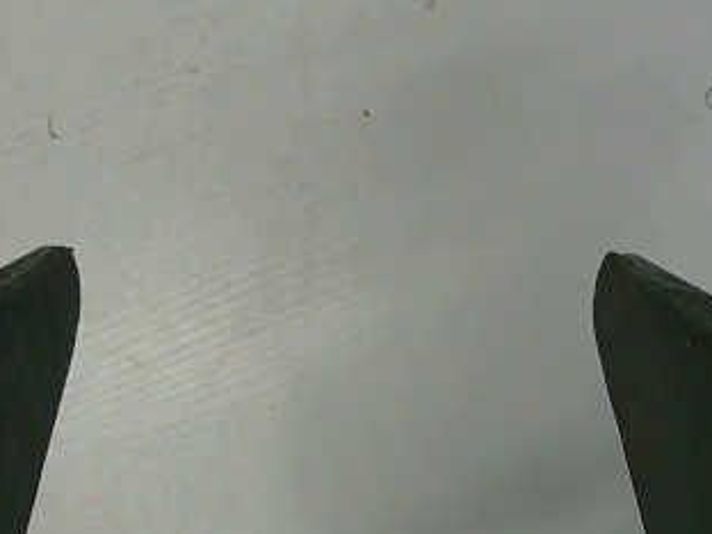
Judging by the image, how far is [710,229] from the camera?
302mm

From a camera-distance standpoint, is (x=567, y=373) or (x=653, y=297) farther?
(x=567, y=373)

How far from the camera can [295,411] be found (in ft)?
0.99

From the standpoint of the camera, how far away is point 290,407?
301 mm

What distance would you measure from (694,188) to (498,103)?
72mm

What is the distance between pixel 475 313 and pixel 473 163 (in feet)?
0.17

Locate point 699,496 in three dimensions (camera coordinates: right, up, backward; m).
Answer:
(0.041, -0.027, -0.110)

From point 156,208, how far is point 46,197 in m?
0.04

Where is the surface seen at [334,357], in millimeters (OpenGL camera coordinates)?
(-7, -29, -302)

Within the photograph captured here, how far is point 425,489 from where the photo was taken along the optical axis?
0.971 ft

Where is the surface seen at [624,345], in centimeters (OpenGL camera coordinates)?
(4.0, -1.1, -13.6)

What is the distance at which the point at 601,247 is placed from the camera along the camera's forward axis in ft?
0.99

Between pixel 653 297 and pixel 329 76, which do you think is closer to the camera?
pixel 653 297

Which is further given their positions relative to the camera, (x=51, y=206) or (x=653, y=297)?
(x=51, y=206)

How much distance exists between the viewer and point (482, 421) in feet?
0.98

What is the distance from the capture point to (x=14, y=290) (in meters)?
0.12

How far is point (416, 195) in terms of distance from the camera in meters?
0.31

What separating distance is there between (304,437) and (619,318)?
0.580 feet

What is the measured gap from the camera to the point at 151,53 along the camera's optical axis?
0.32m

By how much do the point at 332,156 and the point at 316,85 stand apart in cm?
2.6
